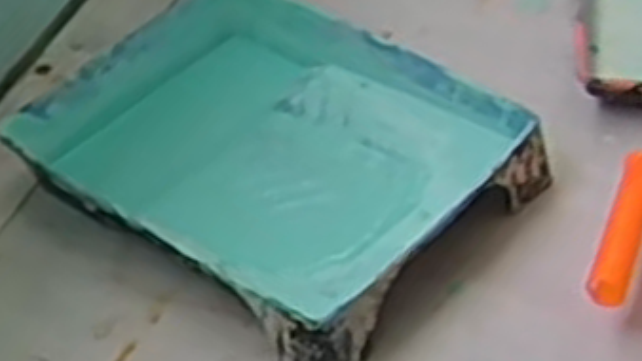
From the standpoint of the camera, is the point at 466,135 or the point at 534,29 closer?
the point at 466,135

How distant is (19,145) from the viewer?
97.9cm

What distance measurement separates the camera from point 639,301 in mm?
894

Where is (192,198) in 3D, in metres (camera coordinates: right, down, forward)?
(-0.093, 0.013, 0.939)

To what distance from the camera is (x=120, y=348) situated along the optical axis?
35.60 inches

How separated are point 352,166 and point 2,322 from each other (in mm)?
278

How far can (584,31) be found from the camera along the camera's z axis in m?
1.031

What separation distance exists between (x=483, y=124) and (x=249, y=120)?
18.5 centimetres

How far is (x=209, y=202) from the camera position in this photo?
0.940 m

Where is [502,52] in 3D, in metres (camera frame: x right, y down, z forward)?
(0.159, -0.112, 1.123)

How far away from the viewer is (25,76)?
112.3 centimetres

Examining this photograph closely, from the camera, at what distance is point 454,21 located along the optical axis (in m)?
1.137

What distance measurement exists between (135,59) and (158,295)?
217mm

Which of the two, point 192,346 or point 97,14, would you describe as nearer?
point 192,346

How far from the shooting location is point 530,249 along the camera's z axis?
3.104ft

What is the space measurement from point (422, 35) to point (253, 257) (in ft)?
1.039

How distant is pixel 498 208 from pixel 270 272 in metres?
0.175

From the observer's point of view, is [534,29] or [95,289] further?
[534,29]

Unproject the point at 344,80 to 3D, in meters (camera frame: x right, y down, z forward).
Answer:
(0.019, -0.081, 1.038)

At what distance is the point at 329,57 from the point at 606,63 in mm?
227

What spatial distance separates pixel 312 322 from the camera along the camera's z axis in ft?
2.718
